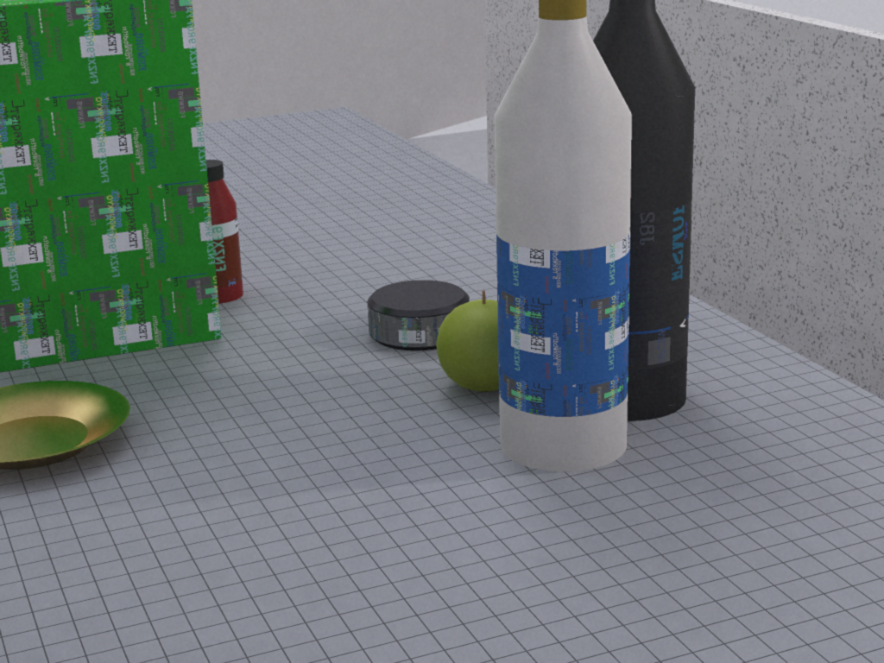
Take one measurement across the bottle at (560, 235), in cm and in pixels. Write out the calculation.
Actual size: about 8.6 cm
Edges: (496, 235), (629, 235)
Apparent size = 629 - 496 = 133 px
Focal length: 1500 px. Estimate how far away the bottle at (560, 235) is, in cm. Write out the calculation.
Depth = focal length * actual size / apparent size = 1500 * 8.6 / 133 = 97.0 cm
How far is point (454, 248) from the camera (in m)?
1.478
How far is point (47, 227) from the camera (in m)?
1.177
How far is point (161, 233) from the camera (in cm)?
121.0
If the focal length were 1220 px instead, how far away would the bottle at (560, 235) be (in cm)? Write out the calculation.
Depth = focal length * actual size / apparent size = 1220 * 8.6 / 133 = 78.9 cm
